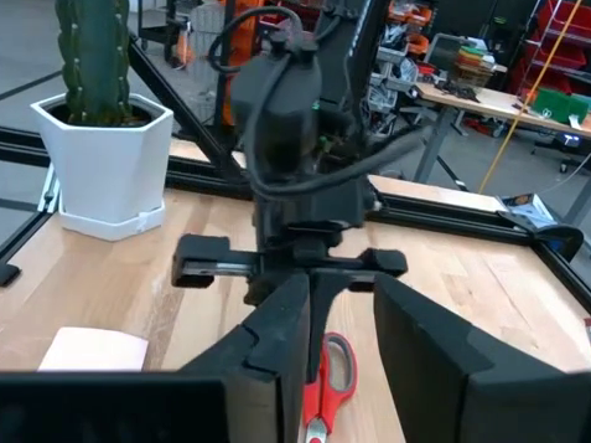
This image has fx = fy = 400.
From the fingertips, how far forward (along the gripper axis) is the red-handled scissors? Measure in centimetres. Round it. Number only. 18
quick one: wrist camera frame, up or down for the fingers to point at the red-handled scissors down
